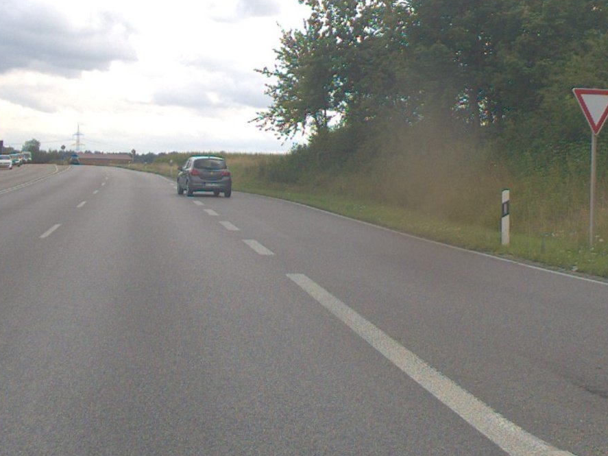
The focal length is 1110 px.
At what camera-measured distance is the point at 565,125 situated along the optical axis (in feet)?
113

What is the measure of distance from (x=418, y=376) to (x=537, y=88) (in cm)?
3203

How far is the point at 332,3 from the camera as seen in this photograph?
176 feet

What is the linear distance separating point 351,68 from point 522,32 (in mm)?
13693

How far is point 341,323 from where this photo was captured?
10493 mm

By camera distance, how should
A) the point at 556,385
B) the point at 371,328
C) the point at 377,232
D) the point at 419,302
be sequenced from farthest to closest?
the point at 377,232 → the point at 419,302 → the point at 371,328 → the point at 556,385

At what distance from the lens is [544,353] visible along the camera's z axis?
882 centimetres

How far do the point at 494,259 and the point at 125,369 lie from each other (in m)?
10.7

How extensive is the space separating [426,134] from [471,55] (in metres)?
4.02

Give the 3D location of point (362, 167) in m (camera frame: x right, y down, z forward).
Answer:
(2.63, -2.59, 49.97)

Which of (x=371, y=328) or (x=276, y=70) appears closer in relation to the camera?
(x=371, y=328)

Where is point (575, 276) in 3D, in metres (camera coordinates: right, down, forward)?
(3.80, 0.64, 15.53)

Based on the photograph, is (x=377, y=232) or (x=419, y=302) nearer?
(x=419, y=302)

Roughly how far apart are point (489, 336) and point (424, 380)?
6.55 ft

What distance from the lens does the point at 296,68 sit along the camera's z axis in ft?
196

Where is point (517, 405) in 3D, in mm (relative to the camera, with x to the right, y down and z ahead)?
(1330, 1052, 6980)

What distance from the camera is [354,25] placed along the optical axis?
5306cm

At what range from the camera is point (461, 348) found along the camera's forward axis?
9.12 metres

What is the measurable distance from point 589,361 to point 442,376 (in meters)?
1.31

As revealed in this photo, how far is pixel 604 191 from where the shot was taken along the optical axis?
2846 cm

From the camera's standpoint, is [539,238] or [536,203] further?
[536,203]

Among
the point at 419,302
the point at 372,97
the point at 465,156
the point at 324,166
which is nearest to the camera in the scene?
the point at 419,302

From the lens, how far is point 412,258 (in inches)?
686
